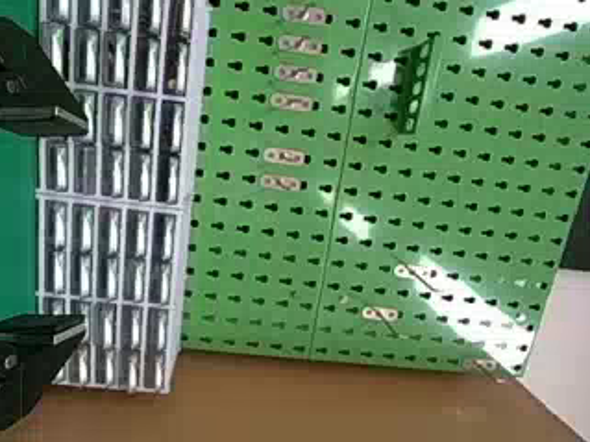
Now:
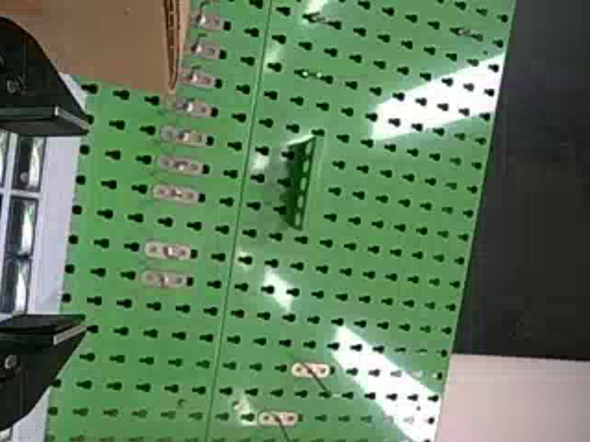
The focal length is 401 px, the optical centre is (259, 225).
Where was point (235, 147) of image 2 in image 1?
[349, 54]
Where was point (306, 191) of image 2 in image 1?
[420, 95]
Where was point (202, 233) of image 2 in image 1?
[315, 140]
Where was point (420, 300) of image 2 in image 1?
[530, 209]
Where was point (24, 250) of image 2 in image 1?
[174, 147]
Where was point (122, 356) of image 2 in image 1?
[244, 250]
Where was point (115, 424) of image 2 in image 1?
[238, 308]
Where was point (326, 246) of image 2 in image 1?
[435, 153]
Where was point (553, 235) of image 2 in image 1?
out of view
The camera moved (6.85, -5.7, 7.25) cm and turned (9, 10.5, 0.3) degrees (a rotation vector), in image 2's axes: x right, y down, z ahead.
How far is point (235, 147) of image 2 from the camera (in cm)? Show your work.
In image 1: (349, 54)
Lens distortion: small
Without the rotation = (349, 54) rotated by (-9, -10.5, -0.3) degrees = (271, 127)
Shift in x = 271 - 235 = 36 px
Pixels from centre = 271 - 259 = 12 px
Depth = (focal length * move right - pixels from centre * move ahead) / shift = (401 * 6.85 - 12 * 7.25) / 36 = (2746.85 - 87) / 36 = 2659.85 / 36 = 73.9 cm
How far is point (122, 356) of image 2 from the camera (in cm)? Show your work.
In image 1: (244, 250)
Lens distortion: small
Without the rotation = (244, 250) rotated by (-9, -10.5, -0.3) degrees = (168, 316)
Shift in x = 168 - 122 = 46 px
Pixels from centre = 168 - 259 = -91 px
Depth = (focal length * move right - pixels from centre * move ahead) / shift = (401 * 6.85 - (-91) * 7.25) / 46 = (2746.85 - (-659.75)) / 46 = 3406.6 / 46 = 74.1 cm
